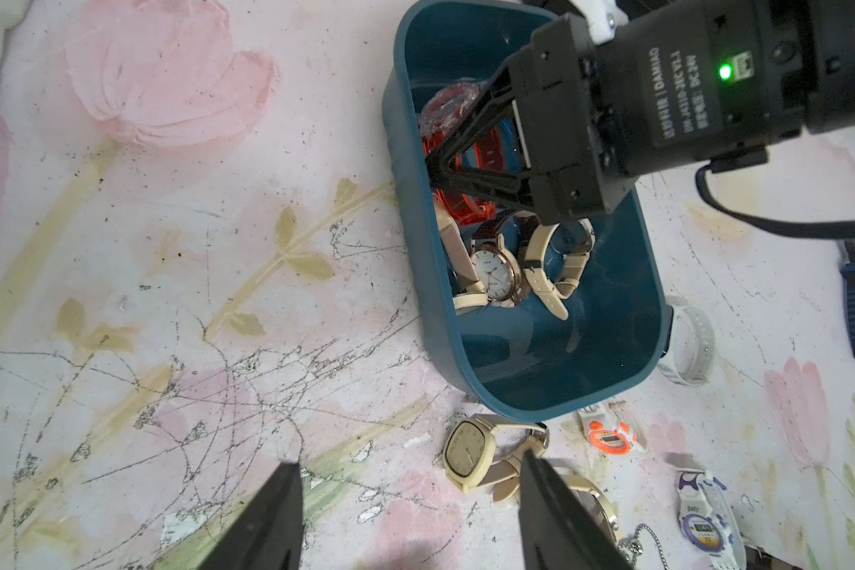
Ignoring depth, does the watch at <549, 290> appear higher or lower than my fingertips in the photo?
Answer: higher
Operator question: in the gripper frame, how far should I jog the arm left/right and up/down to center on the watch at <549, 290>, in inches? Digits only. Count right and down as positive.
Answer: (+3.7, +2.2)
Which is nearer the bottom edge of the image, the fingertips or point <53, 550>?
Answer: point <53, 550>
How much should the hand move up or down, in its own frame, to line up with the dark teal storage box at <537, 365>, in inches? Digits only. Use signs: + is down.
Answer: +4.2
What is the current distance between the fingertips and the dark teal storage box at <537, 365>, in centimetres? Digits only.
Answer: 21.3
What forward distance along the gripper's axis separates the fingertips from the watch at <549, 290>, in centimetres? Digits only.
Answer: 17.4
